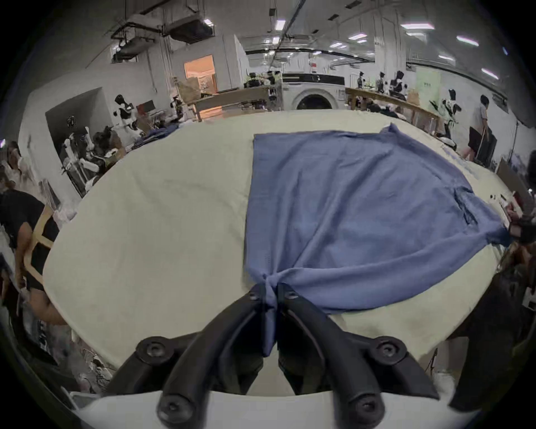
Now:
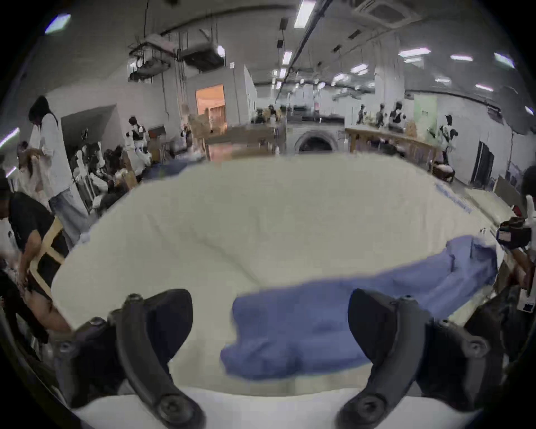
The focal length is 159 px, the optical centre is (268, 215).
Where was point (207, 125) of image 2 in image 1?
[197, 90]
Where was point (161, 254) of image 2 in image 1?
[143, 207]
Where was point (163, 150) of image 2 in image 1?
[153, 124]
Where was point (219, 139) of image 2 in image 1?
[211, 102]
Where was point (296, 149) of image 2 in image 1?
[293, 106]
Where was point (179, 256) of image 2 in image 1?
[163, 204]
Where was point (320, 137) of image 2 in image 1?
[319, 95]
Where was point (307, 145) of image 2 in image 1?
[305, 105]
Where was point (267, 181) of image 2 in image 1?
[265, 129]
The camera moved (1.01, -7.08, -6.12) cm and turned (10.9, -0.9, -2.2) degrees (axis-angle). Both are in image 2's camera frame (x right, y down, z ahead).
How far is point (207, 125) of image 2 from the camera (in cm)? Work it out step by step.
In image 1: (197, 90)
Lens distortion: too large to triangulate
Depth ~ 136.0 cm
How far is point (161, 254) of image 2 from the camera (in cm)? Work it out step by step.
In image 1: (143, 207)
Lens distortion: too large to triangulate
Depth ~ 32.1 cm
